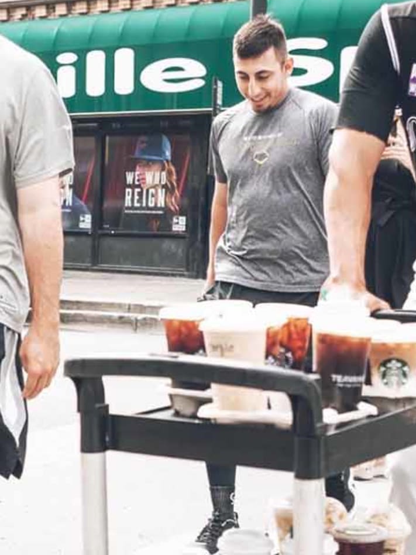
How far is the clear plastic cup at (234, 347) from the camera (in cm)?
218.0
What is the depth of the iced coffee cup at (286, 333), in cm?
232.0
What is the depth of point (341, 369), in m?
2.227
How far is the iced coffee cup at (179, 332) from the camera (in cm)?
233.2
